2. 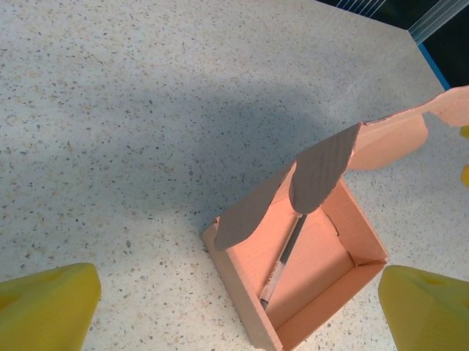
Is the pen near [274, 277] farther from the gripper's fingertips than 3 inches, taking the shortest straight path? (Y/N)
Y
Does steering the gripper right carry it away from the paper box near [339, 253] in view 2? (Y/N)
N
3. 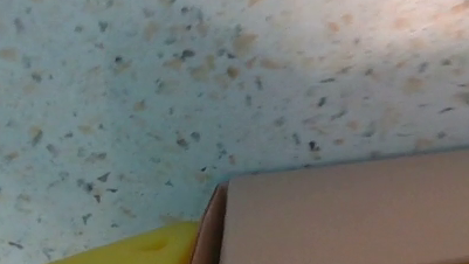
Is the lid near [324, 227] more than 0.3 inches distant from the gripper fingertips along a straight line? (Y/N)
Y
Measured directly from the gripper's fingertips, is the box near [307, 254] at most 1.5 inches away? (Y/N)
Y
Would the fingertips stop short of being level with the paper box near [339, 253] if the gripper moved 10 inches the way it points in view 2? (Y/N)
N
